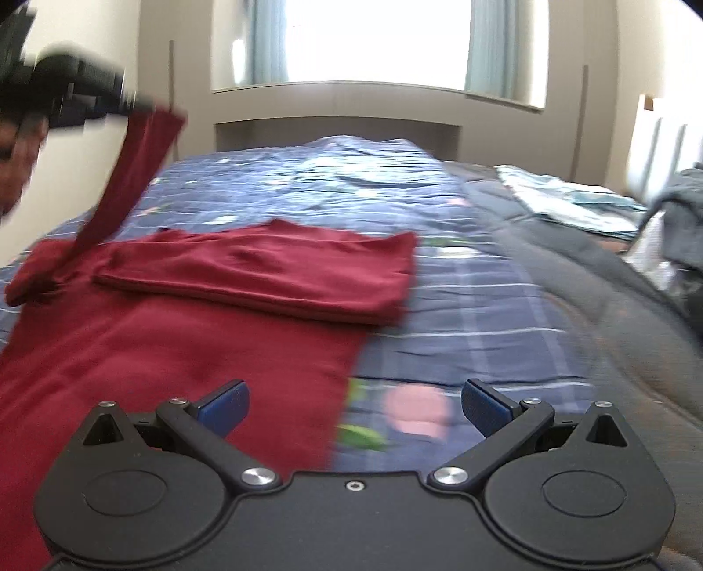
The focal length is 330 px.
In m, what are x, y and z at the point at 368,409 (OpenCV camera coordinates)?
(0.007, 0.064, 0.190)

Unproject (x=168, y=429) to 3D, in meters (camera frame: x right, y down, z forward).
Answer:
(-0.049, 0.033, 0.072)

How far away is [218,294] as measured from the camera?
25.8 cm

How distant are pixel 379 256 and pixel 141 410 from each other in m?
0.251

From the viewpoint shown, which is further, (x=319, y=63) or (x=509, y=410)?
(x=319, y=63)

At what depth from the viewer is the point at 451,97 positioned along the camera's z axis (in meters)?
1.403

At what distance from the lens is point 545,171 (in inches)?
61.31

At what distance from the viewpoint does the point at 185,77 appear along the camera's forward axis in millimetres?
1340

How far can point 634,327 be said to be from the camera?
0.314m

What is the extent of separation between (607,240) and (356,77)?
1962 mm

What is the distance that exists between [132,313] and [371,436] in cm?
23.4

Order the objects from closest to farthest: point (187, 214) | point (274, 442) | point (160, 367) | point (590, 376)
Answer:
point (274, 442) → point (160, 367) → point (590, 376) → point (187, 214)

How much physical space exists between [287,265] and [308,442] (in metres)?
0.188

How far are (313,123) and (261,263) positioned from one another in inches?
64.96

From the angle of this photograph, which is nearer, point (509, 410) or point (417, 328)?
point (509, 410)

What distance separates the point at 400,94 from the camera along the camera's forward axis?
1.421 meters

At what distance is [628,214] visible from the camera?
698 mm

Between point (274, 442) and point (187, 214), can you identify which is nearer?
point (274, 442)

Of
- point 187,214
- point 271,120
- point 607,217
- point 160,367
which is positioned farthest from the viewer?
point 271,120

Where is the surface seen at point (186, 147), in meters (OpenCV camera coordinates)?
(-1.000, -0.909, 1.587)

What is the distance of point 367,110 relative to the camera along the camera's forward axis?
147.9 cm

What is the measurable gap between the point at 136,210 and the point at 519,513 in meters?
0.751

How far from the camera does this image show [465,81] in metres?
1.677
